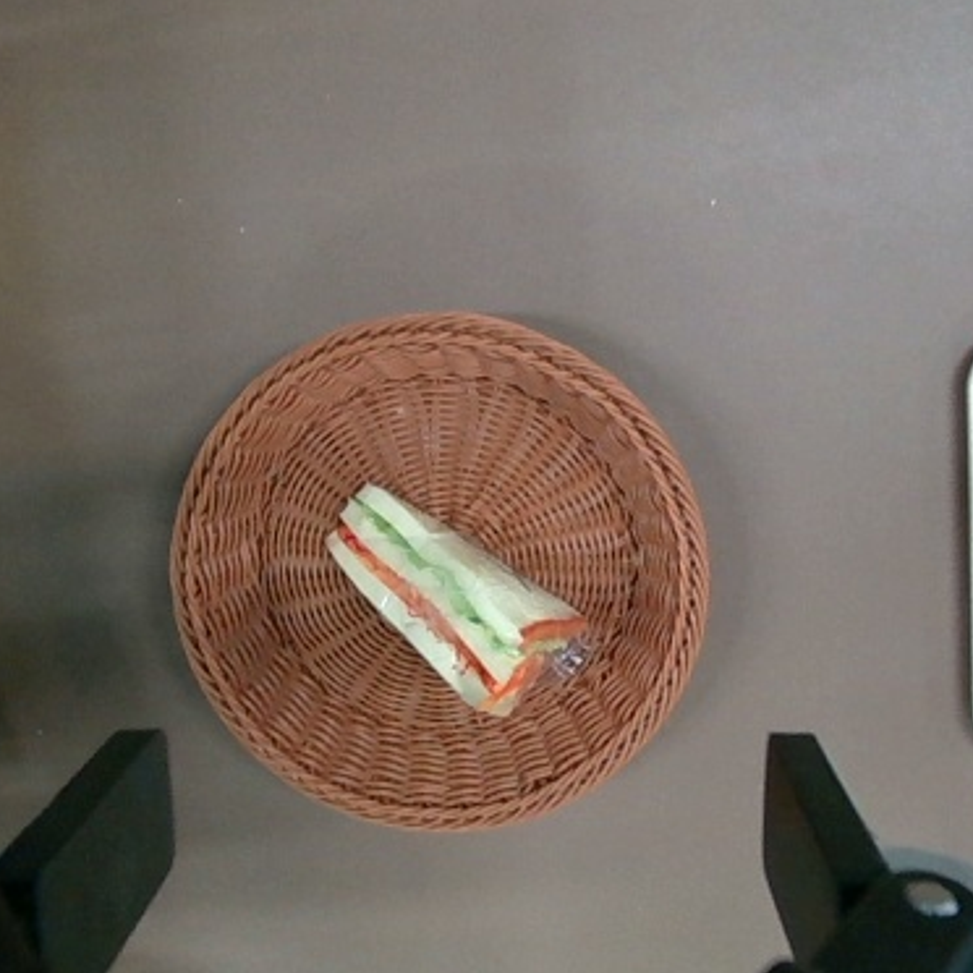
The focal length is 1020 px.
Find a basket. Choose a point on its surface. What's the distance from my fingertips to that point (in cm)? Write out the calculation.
Where the fingertips would meet: at (475, 747), depth: about 16.3 cm
Basket: at (247, 644), depth: about 58.1 cm
Forward = object depth - fingertip depth = 58.1 - 16.3 = 41.8 cm
Right of the fingertips: about -16.2 cm
Down from the fingertips: about 7.6 cm
Straight-line distance = sqrt(forward^2 + right^2 + down^2) = sqrt(41.8^2 + (-16.2)^2 + 7.6^2) = 45.5 cm
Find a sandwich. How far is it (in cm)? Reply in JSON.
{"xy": [453, 602], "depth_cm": 50.9}
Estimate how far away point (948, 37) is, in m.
0.557
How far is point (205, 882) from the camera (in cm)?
64.1
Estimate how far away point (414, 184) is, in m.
0.571
